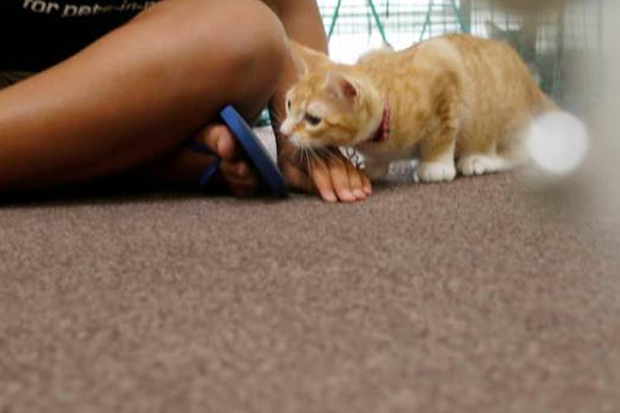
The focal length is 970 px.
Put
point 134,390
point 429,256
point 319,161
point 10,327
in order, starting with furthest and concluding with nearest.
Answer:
1. point 319,161
2. point 429,256
3. point 10,327
4. point 134,390

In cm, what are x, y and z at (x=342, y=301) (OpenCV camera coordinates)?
(2, 7, 68)

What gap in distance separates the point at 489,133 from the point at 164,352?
1008 mm

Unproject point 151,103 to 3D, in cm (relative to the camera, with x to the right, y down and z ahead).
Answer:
(-18, -12, 110)

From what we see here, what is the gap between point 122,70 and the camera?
1.07 m

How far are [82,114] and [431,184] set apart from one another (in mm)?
517

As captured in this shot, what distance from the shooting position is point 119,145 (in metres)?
1.14

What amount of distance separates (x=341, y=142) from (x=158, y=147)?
0.29 m

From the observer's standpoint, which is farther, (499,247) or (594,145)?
(499,247)

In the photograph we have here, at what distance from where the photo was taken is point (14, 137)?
42.4 inches

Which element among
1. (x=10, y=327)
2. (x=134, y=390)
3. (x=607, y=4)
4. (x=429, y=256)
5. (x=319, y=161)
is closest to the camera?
(x=607, y=4)

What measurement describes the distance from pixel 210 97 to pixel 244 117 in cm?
10

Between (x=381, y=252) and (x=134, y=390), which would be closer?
(x=134, y=390)

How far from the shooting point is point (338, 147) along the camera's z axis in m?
1.38

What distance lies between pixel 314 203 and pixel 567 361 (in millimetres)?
649

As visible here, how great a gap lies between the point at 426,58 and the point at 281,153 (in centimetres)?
27

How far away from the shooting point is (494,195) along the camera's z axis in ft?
3.90

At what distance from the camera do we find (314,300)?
26.9 inches

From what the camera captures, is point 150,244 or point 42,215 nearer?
point 150,244

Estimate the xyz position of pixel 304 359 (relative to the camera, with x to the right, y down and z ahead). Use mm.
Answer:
(-3, 87, 557)

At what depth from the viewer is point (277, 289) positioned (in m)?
0.72

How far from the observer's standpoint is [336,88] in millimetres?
1323

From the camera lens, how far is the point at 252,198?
1.19 metres
